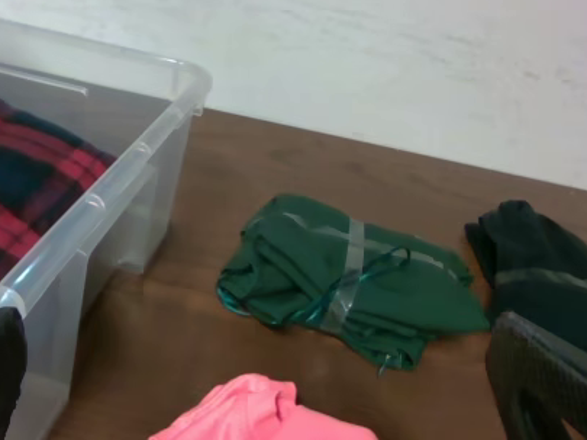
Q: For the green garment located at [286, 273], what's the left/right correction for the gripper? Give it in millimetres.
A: Looks like 20 mm right.
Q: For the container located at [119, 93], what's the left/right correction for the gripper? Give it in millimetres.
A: Looks like 104 mm left.
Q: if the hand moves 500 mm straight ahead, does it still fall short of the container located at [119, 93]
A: No
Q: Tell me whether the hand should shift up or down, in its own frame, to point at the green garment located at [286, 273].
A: Go down.
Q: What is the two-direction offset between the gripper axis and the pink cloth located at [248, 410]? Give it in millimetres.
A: You'd move 4 mm left and 130 mm down.
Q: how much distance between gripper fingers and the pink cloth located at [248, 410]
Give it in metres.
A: It's 0.159 m.
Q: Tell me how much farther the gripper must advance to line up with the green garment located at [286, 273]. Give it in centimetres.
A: Around 18.8 cm forward.
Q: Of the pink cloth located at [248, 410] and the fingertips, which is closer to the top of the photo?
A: The fingertips are nearer the top of the photo than the pink cloth located at [248, 410].
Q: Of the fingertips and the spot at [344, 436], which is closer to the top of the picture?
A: The fingertips are nearer the top of the picture than the spot at [344, 436].
